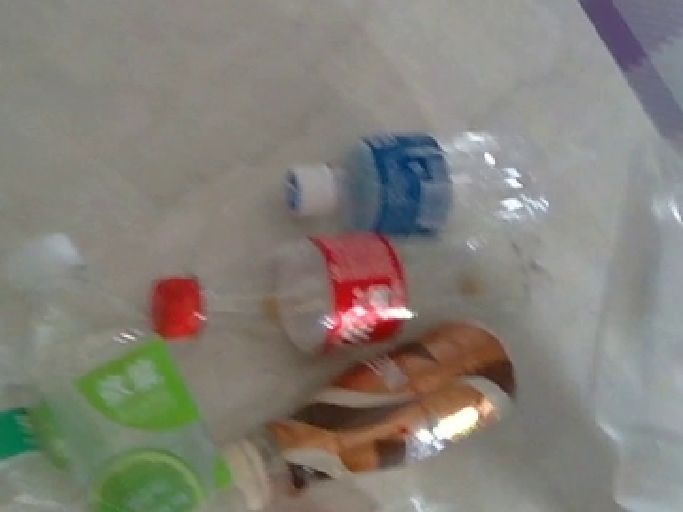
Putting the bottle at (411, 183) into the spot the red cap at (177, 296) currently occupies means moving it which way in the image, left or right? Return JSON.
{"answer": "left"}

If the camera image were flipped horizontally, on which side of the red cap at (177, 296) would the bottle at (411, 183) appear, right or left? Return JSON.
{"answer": "left"}

